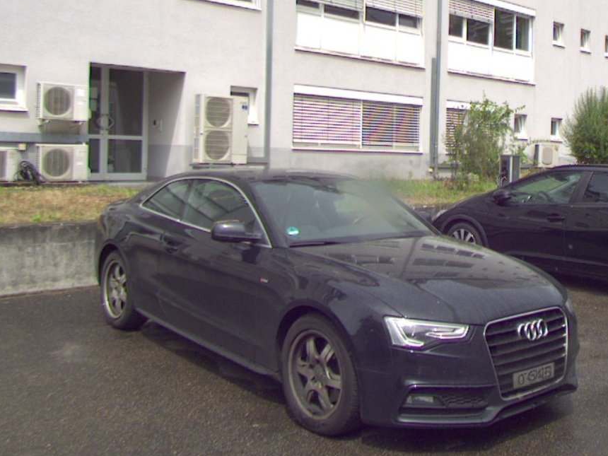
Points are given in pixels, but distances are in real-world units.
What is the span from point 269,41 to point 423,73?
16.3ft

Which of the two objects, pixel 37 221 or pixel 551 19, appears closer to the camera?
pixel 37 221

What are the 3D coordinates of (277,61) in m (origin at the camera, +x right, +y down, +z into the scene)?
(-0.56, -3.54, 15.40)

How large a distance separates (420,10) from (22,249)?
13.5m

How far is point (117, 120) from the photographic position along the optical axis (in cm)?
1697

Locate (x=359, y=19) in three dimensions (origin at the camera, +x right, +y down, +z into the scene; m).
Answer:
(1.38, -4.93, 16.90)

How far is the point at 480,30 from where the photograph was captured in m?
23.6

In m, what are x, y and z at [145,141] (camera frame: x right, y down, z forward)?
(-3.39, -1.84, 15.60)

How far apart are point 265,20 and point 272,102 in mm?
1722

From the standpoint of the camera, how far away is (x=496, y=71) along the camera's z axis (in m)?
20.3

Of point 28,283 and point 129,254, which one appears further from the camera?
point 28,283

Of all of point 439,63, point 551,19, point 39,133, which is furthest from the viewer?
point 551,19

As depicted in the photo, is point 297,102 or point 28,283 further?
point 297,102

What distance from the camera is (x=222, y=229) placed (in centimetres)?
457

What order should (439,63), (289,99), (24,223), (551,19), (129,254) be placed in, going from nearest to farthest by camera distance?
(129,254) < (24,223) < (289,99) < (439,63) < (551,19)

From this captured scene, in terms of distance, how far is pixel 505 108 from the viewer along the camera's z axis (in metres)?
17.0

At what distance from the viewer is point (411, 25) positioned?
1803cm

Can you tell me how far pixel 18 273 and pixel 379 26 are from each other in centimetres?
1226

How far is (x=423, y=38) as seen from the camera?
18185 mm

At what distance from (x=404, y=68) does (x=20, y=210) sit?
1162cm

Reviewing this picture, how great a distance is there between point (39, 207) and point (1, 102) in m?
4.58

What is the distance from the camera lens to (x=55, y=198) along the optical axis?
996 cm

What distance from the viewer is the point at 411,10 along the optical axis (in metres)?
17.8
